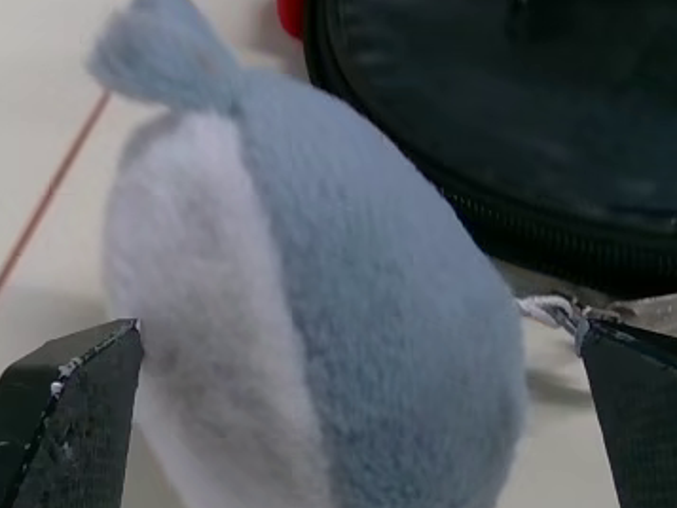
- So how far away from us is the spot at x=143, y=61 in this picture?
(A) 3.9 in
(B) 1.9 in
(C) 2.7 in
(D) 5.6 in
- A
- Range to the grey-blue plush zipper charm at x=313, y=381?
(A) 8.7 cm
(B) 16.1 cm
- A
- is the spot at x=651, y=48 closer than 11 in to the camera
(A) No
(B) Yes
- B
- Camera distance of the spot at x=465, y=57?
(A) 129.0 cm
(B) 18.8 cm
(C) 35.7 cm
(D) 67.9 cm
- B
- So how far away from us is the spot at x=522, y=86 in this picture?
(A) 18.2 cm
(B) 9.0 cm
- A
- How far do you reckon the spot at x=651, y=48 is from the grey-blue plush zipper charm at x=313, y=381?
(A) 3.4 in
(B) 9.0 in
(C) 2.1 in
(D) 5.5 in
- D
